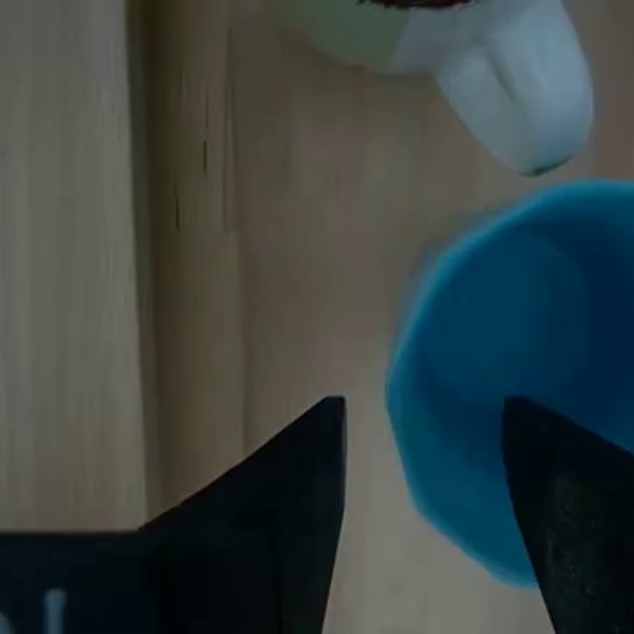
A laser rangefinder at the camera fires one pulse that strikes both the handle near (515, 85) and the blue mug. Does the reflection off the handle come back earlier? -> Yes
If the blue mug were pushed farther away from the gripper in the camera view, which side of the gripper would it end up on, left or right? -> Right
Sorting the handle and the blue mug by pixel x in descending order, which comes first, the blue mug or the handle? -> The blue mug
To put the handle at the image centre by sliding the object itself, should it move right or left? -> Left
